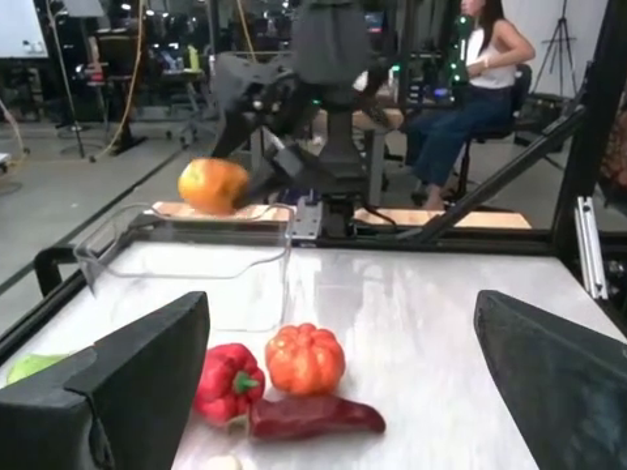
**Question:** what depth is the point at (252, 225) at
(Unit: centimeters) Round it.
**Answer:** Roughly 78 cm from the viewpoint.

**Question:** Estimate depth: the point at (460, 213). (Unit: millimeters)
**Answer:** Somewhere near 681 mm.

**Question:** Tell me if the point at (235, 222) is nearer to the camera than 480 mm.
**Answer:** no

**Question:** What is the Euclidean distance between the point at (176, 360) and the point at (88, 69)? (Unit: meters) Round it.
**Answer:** Close to 4.56 m.

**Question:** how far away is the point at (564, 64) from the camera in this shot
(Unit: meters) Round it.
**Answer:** 4.10 m from the camera.

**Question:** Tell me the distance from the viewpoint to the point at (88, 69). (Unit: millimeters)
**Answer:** 3846 mm.

